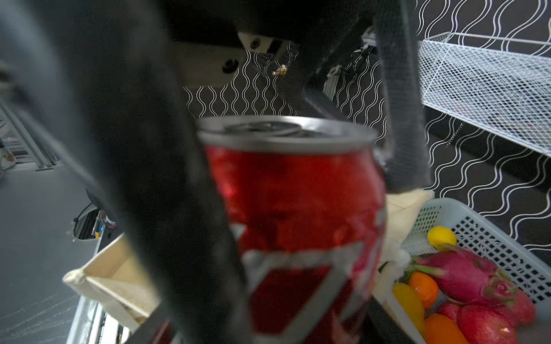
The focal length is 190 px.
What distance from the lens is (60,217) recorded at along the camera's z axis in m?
0.466

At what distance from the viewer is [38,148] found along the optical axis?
1.845 feet

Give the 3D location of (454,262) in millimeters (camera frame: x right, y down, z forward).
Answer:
(343, 163, 349)

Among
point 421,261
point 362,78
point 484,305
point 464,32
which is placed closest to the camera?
point 484,305

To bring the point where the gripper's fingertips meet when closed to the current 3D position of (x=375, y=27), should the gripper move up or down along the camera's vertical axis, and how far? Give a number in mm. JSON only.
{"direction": "up", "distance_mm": 97}

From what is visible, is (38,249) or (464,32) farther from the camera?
(464,32)

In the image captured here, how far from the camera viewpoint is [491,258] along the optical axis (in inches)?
16.73

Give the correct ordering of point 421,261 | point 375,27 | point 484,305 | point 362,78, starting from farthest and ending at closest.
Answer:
point 362,78 > point 421,261 > point 484,305 > point 375,27

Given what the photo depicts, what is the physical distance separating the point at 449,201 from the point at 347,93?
0.486m

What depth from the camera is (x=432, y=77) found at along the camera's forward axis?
1.287 ft

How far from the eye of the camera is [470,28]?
0.436 m

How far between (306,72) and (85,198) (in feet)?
2.190

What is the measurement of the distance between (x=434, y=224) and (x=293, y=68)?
0.619 m

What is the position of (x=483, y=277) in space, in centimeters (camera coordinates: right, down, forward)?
(36.0, 17.0, 31.7)

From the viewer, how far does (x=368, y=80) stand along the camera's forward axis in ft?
2.266

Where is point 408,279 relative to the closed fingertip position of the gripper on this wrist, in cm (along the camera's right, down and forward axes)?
(28.4, 15.9, 28.5)

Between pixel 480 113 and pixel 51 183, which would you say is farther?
pixel 51 183

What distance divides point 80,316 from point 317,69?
1.614ft

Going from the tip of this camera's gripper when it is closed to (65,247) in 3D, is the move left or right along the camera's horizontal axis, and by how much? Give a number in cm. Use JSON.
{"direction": "left", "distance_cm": 42.8}

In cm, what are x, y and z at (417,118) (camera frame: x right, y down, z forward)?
(5.0, -1.5, 6.3)

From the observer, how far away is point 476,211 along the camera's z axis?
1.507 feet

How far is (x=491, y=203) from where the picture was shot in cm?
43.5

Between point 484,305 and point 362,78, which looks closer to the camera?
point 484,305

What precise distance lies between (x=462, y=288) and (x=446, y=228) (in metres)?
0.188

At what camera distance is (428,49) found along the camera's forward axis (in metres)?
0.391

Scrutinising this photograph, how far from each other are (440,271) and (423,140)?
441mm

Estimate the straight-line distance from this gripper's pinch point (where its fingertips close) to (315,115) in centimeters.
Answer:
7.9
